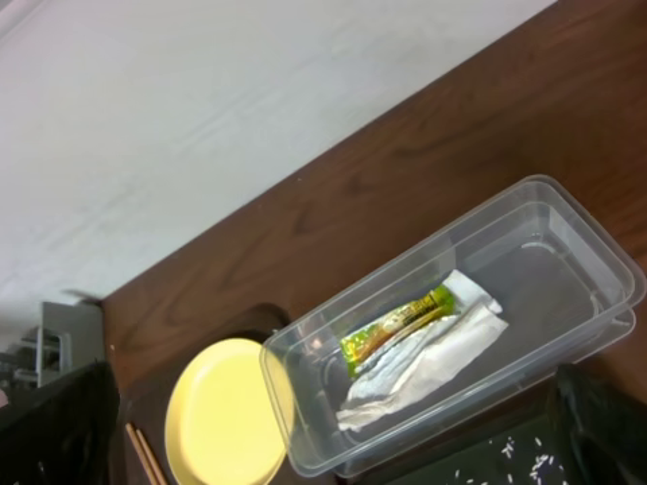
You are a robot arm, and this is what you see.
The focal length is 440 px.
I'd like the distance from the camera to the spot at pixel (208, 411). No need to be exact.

The range from the camera to the spot at pixel (208, 411) is 55 centimeters.

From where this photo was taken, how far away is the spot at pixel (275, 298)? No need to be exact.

Relative to the camera, the spot at pixel (275, 298) sits at a depth of 58 centimeters.

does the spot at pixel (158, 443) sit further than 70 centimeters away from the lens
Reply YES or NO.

NO.

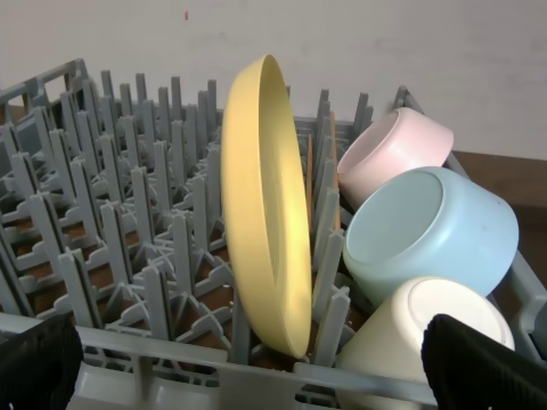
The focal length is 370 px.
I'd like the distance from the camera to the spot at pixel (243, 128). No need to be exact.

The range from the camera to the spot at pixel (243, 128) is 16 centimeters.

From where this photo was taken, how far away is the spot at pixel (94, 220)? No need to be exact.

Relative to the camera, the spot at pixel (94, 220) sits at a depth of 33 centimeters.

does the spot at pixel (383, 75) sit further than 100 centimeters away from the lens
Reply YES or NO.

NO.

